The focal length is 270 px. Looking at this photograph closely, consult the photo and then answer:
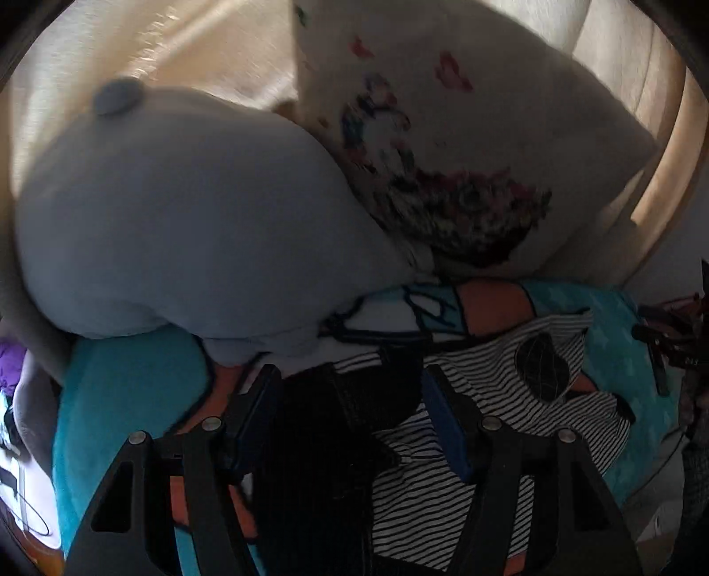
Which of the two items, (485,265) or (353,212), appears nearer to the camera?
(353,212)

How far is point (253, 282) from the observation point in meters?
0.185

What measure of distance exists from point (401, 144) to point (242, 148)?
106 millimetres

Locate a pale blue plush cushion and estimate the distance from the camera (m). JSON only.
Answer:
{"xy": [186, 222], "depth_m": 0.142}

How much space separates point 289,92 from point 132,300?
8.54 inches

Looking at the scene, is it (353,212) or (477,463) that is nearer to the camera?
(477,463)

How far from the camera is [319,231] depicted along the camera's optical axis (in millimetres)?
193

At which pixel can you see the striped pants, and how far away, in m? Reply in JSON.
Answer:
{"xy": [496, 399], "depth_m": 0.217}

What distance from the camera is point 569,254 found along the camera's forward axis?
38.5 centimetres

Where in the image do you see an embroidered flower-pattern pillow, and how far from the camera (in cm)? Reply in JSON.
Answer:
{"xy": [465, 146], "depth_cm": 15.3}

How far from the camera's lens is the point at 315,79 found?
0.138 m

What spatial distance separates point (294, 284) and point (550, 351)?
293 mm

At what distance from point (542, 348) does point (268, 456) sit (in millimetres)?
303

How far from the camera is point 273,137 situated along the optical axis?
0.156 metres

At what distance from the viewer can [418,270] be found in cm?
31.7

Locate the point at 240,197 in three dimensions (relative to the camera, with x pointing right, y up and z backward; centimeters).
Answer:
(-6.9, 6.2, -15.1)

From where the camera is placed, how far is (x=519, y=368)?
0.236m

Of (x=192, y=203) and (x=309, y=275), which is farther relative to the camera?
(x=309, y=275)

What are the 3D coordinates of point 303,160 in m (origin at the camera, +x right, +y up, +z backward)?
(-0.033, 0.094, -0.168)

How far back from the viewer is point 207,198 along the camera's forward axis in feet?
0.465
